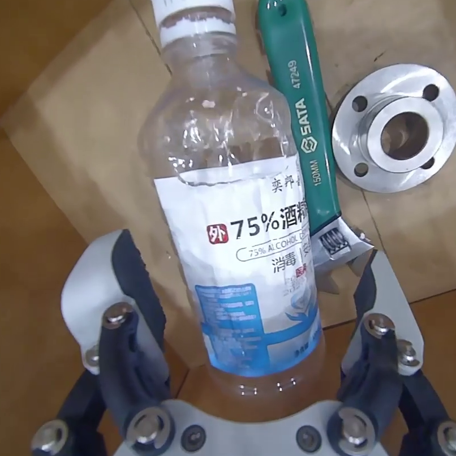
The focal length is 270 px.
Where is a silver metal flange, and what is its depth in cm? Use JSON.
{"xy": [395, 132], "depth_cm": 14.5}
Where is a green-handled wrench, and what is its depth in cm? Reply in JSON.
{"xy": [284, 21], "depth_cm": 12.2}
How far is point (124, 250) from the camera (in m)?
0.106
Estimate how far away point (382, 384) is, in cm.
7.2
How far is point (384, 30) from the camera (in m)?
0.126
